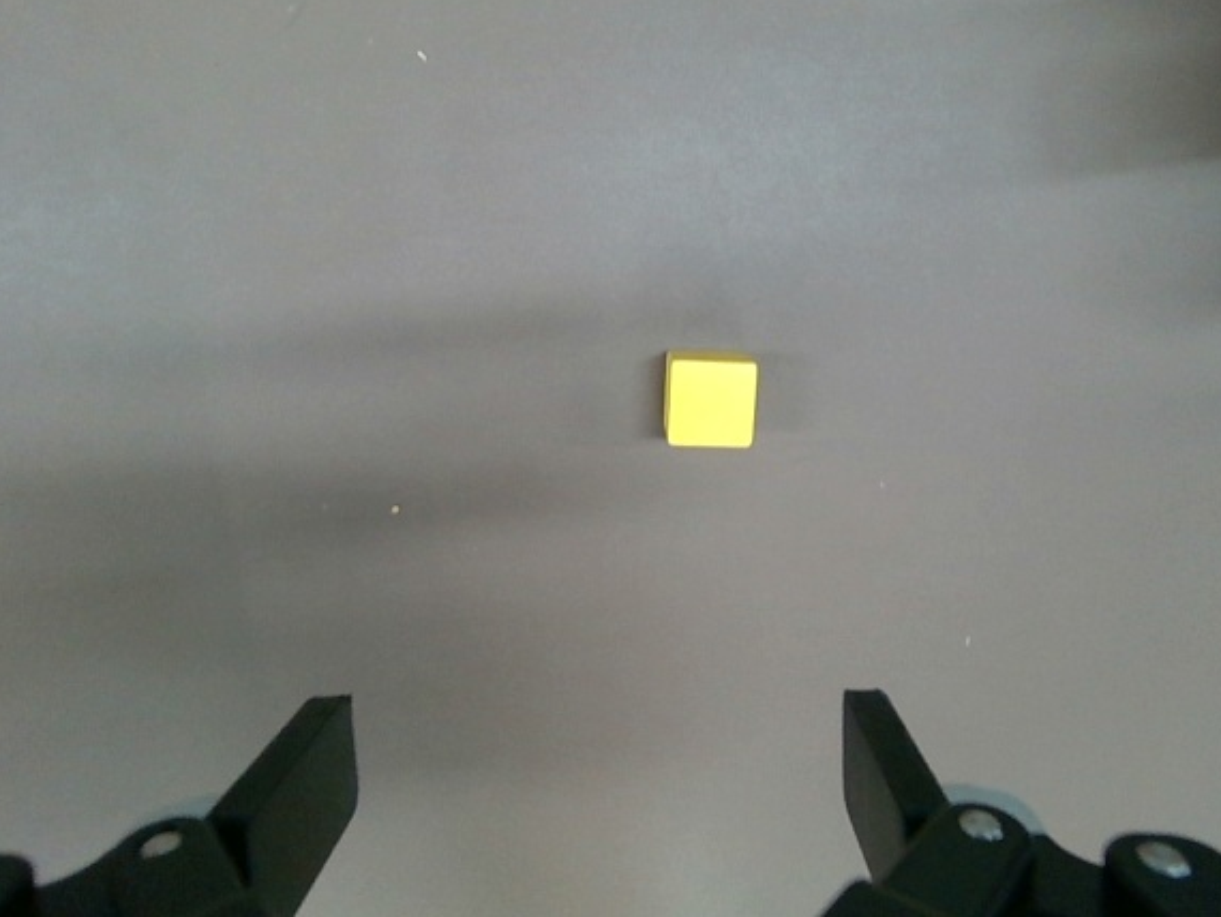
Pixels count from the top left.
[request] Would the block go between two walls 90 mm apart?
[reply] yep
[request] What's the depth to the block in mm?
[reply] 478 mm
